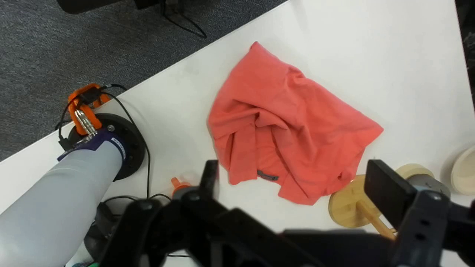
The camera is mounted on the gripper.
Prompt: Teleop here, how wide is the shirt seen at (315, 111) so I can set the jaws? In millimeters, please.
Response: 269 millimeters

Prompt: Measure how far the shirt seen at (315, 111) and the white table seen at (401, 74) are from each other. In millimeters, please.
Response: 219 millimeters

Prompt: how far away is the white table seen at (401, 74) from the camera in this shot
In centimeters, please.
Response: 62.7 centimeters

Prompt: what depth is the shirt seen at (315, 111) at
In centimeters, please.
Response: 61.3 centimeters

